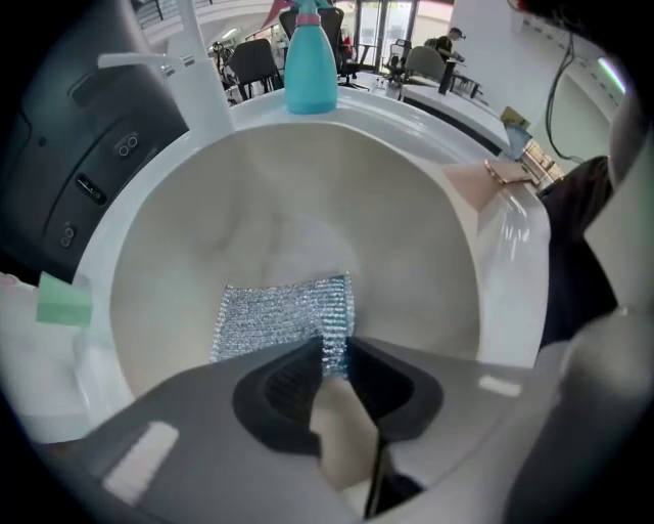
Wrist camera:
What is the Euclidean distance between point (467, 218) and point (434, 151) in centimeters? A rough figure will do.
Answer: About 14 centimeters.
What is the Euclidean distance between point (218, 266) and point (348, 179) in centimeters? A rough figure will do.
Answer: About 18 centimeters.
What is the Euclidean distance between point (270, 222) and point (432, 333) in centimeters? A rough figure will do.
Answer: About 20 centimeters.
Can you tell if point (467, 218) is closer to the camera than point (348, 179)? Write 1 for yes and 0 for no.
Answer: 1
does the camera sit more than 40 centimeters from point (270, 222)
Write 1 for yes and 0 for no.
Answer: 0
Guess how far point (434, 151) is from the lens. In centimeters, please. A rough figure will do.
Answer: About 16 centimeters.
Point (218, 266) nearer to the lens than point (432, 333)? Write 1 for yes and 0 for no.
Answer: 0
